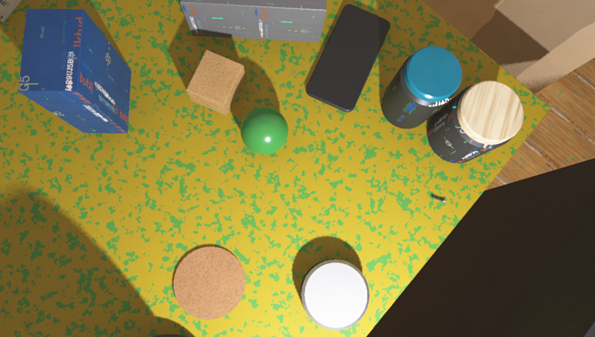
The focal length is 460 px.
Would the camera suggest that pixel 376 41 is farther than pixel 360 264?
Yes

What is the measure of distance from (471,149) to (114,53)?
45.4cm

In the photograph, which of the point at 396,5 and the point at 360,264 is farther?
the point at 396,5

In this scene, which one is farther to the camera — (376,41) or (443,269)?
(443,269)

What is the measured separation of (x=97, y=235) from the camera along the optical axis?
60.3 centimetres

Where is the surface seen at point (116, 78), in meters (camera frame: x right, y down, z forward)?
(-0.227, -0.112, 0.582)

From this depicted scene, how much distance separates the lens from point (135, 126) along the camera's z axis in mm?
631

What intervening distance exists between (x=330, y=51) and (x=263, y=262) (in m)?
0.306

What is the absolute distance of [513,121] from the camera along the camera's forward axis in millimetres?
535

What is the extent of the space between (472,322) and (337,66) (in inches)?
15.80

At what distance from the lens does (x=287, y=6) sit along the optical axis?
22.71 inches

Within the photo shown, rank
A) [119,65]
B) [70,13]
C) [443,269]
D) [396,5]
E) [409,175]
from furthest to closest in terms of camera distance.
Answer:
[443,269] → [396,5] → [409,175] → [119,65] → [70,13]

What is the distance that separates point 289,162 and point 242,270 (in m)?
0.156

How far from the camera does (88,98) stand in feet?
1.625

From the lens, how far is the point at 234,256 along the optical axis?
603mm

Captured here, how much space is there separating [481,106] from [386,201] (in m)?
0.175

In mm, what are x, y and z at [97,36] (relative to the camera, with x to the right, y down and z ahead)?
(-224, -148, 519)

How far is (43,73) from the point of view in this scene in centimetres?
46.8

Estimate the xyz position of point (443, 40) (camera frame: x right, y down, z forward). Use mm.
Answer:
(214, -187, 678)

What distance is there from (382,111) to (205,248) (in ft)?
0.993

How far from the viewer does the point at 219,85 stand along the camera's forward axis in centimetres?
60.2

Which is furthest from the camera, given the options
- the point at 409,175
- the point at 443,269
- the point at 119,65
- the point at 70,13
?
the point at 443,269

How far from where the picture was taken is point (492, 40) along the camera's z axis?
2.797 feet
